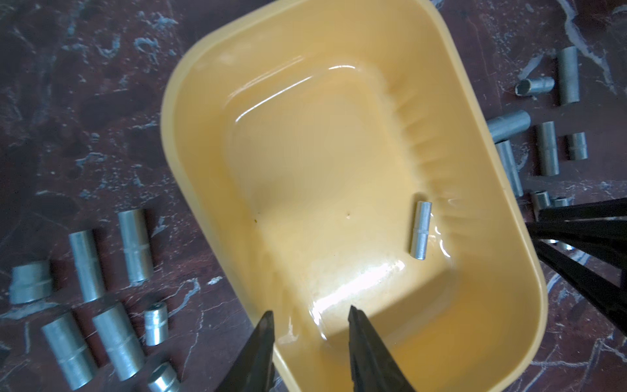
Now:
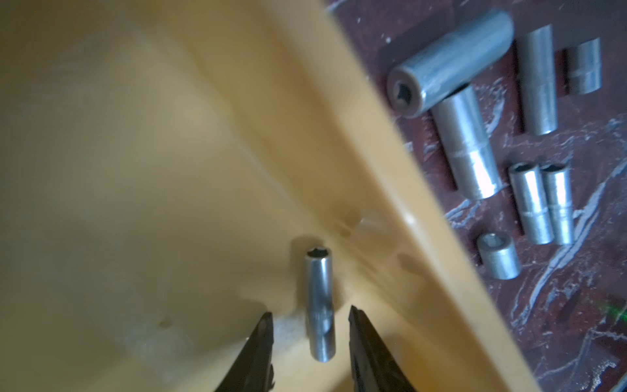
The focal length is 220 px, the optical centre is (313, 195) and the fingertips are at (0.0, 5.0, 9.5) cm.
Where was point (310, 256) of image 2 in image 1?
[422, 199]
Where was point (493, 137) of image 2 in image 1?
[521, 172]
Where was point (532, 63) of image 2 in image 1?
[543, 138]
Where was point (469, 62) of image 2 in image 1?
[508, 130]
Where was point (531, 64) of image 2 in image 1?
[543, 138]
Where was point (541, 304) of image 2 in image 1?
[554, 298]
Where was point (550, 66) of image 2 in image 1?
[553, 140]
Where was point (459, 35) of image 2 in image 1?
[504, 118]
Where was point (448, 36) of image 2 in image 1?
[499, 117]
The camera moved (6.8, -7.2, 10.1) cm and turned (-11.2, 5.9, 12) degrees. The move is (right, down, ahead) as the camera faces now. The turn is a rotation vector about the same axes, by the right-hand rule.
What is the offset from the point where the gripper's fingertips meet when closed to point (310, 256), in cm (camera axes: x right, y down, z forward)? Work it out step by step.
Match in image 1: (422, 199)
Lens distortion: small
Without the rotation = (422, 199) rotated by (11.2, -5.9, -12) degrees = (392, 136)
Disparity in y = 136 - 256 = -120 px
Pixels from centre = 136 - 195 = -59 px
Depth = (focal length * move down - pixels from centre * move ahead) / disparity = (220 * (-7.2) - (-59) * 10.1) / (-120) = (-1584 - (-595.9)) / (-120) = -988.1 / (-120) = 8.2 cm
Right of the camera ~ -0.1 cm
Down from the camera ~ 2.1 cm
From the fingertips = (right, down, depth) - fingertips = (-0.1, 2.1, 8.2) - (0.0, 5.0, 9.5) = (-0.1, -2.9, -1.3) cm
Would closing now pinch that exact spot? no
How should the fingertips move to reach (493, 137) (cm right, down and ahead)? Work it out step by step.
Match in image 1: (521, 172)
Lens distortion: small
Without the rotation = (521, 172) rotated by (11.2, -5.9, -12) degrees = (479, 91)
Disparity in y = 91 - 137 = -46 px
Pixels from centre = 91 - 195 = -104 px
Depth = (focal length * move down - pixels from centre * move ahead) / disparity = (220 * (-7.2) - (-104) * 10.1) / (-46) = (-1584 - (-1050.4)) / (-46) = -533.6 / (-46) = 11.6 cm
Right of the camera ~ 9.6 cm
Down from the camera ~ -2.9 cm
From the fingertips = (right, down, depth) - fingertips = (9.6, -2.9, 11.6) - (0.0, 5.0, 9.5) = (9.6, -7.9, 2.1) cm
Would closing now pinch that exact spot? no
